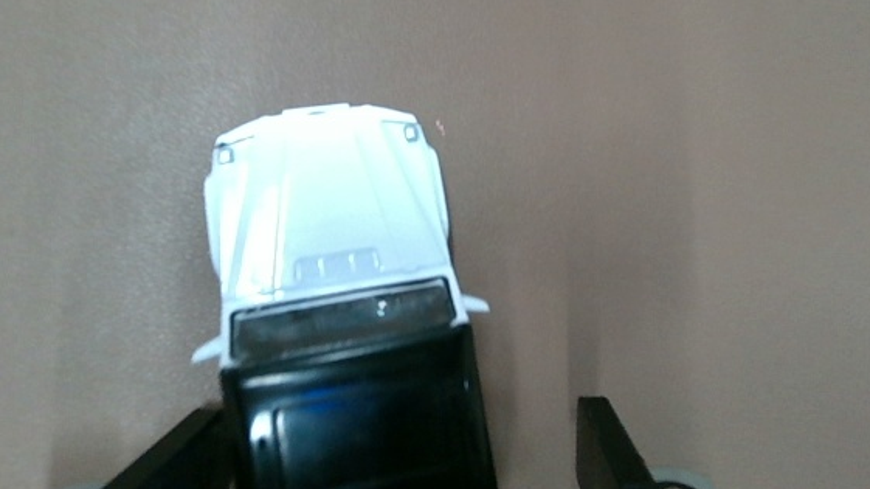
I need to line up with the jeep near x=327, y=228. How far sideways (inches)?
0.6 inches to the left.
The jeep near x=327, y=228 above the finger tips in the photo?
Yes.
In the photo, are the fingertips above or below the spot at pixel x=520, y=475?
The fingertips appear above the spot at pixel x=520, y=475 in the photo.
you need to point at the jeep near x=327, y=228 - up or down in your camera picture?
Go up to aim at the jeep near x=327, y=228.
